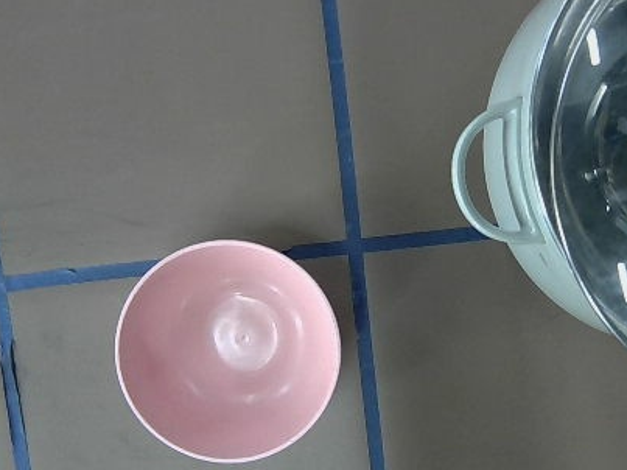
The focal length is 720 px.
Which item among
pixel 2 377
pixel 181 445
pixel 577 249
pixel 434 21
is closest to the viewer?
pixel 577 249

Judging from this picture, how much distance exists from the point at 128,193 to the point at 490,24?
0.264m

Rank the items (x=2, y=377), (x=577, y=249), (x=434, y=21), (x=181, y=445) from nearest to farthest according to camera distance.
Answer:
(x=577, y=249)
(x=181, y=445)
(x=434, y=21)
(x=2, y=377)

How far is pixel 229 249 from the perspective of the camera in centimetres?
44.1

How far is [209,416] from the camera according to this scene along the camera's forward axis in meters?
0.463

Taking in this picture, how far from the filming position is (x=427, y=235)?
1.566 ft

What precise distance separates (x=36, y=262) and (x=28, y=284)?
0.052 ft

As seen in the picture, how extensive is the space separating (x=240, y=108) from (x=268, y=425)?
8.14 inches

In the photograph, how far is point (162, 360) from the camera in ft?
1.540

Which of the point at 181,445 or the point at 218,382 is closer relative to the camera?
the point at 181,445

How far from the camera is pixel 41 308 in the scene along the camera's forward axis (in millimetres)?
499

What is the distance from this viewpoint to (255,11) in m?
0.481

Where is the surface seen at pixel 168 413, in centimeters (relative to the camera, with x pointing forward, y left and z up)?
(45.1, 8.9, -11.1)

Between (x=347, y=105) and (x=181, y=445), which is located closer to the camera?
(x=181, y=445)

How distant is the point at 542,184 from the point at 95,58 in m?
0.305

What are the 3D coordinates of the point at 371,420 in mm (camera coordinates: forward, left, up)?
(485, -39, -127)

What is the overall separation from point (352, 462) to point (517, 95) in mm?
271

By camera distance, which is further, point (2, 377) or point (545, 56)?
point (2, 377)

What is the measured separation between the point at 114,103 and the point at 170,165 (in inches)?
2.13

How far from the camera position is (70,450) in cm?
50.2

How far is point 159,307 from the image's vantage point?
460mm

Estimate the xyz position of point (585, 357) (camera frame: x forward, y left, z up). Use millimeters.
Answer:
(472, -184, -83)

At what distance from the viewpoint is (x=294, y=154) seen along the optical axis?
1.583 feet
